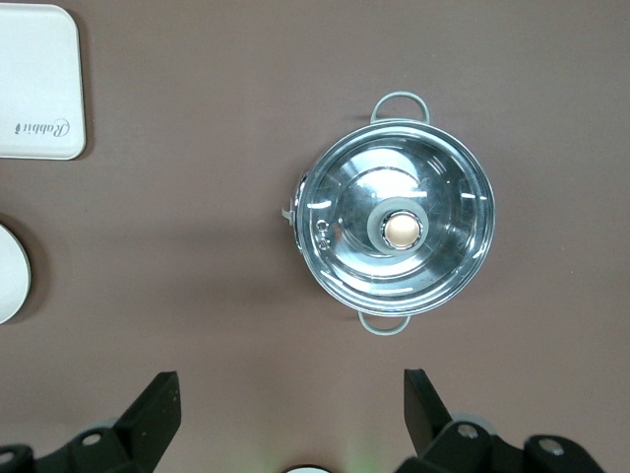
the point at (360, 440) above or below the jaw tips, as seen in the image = Below.
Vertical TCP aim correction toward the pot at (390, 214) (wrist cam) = Up.
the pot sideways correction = Right 93 mm.
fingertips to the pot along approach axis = 263 mm.
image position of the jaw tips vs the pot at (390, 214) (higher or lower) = Lower.
